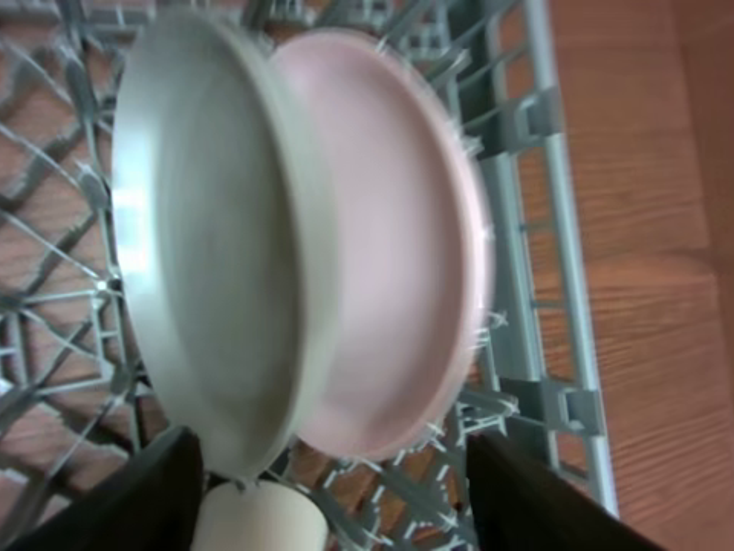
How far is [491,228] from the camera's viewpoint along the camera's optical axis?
35.7 cm

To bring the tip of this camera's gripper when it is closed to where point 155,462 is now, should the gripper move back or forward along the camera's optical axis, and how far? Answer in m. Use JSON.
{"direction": "back", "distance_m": 0.022}

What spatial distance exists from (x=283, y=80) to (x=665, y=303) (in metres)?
0.457

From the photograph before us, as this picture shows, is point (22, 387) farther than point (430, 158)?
Yes

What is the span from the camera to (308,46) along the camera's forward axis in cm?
19.7

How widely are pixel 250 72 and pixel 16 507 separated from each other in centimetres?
27.4

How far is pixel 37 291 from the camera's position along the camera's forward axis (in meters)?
0.269

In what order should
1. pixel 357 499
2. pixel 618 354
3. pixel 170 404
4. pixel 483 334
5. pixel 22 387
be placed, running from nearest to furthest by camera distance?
pixel 170 404 → pixel 22 387 → pixel 357 499 → pixel 483 334 → pixel 618 354

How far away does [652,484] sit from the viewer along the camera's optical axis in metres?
0.464

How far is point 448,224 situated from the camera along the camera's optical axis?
173 mm

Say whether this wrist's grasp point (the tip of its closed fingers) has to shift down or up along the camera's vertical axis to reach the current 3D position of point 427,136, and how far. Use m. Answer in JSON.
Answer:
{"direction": "up", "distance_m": 0.082}

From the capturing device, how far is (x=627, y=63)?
475 mm

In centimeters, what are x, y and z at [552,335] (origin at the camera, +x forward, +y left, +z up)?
(33.4, -12.1, -4.0)

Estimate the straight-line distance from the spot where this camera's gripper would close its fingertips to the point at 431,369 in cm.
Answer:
9.3

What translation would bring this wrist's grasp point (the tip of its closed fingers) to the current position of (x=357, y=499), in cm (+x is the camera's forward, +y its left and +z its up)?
(24.9, 0.1, -12.1)

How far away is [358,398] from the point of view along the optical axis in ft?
0.709

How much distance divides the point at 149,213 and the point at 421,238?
0.137 meters

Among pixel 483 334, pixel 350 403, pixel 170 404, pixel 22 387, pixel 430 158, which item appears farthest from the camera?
pixel 483 334

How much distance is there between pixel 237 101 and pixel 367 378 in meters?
0.122

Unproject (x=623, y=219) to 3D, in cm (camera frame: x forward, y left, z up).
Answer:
(46.3, -23.1, 5.1)

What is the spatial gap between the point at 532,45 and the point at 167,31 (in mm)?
225

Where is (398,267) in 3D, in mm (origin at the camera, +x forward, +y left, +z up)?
(195, -12, 3)

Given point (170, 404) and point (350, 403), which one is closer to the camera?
point (350, 403)

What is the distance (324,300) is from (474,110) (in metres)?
0.267

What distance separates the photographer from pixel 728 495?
504 mm

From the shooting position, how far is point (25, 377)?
10.38 inches

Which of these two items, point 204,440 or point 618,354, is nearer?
point 204,440
